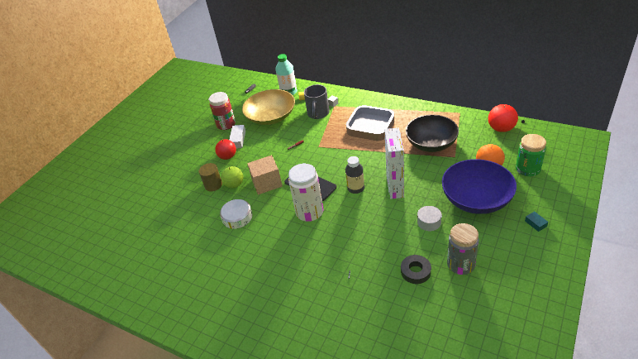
the box at (394, 163) vs the bowl at (269, 107) nearer: The box
the surface at (540, 165) vs the surface at (464, 126) nearer: The surface at (540, 165)
the surface at (355, 190) depth: 4.7 ft
the bowl at (269, 107) to the surface at (259, 165) dist: 1.2 ft
